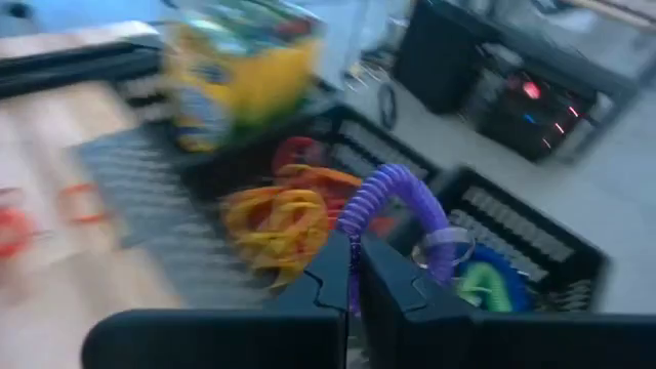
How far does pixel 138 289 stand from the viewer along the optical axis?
1.073 ft

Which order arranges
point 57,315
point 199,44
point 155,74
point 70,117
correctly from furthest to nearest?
point 155,74 → point 70,117 → point 57,315 → point 199,44

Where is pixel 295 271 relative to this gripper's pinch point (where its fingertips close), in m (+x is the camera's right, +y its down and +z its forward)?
(-0.030, 0.037, 0.109)

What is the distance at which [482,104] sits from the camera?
7.789ft

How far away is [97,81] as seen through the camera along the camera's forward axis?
21.16 inches

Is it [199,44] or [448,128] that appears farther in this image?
[448,128]

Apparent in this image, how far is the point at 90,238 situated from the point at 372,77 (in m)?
2.376

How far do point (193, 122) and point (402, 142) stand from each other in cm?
16.2

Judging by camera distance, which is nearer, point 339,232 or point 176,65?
point 339,232

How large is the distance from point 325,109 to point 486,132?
2.324 meters

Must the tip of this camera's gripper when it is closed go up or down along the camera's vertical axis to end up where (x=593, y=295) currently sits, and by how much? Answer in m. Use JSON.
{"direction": "down", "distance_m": 0.044}

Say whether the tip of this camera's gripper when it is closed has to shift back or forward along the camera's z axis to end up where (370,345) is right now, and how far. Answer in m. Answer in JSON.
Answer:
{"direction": "back", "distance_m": 0.027}

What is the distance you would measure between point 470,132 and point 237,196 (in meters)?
2.296

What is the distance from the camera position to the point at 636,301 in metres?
1.511

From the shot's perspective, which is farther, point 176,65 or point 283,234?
point 176,65

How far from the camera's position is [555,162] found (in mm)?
2193

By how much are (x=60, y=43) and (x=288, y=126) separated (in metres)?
0.591

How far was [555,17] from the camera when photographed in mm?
2588

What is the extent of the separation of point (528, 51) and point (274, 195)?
2442mm

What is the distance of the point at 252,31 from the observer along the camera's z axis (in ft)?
0.730

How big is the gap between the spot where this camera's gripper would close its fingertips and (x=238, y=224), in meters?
0.143

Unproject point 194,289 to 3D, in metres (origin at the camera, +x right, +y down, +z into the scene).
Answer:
(-0.134, 0.105, 0.338)

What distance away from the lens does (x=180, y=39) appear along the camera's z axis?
0.231 m

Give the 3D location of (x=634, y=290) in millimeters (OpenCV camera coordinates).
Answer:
(1466, 492, 1555)

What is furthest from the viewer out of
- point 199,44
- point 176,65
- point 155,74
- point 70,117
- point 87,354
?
point 155,74

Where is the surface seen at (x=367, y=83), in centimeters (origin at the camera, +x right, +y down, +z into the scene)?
(30.6, -74.7, 240.3)

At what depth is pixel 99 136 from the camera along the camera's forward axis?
1.494ft
